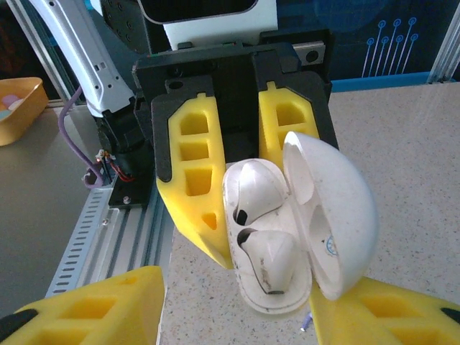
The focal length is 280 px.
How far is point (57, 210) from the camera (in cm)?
50.6
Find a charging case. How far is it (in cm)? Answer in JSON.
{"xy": [328, 210], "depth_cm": 6.6}
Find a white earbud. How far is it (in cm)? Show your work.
Position in the image: (272, 251)
Endpoints: (261, 231), (289, 283)
Apparent span = √((289 − 261)² + (283 − 231)²) = 59 px
Real span ≈ 1.5 cm
Distance = focal length × real span / apparent span = 280 × 1.5 / 59 = 7.1 cm
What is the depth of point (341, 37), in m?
0.711
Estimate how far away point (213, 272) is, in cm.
39.6
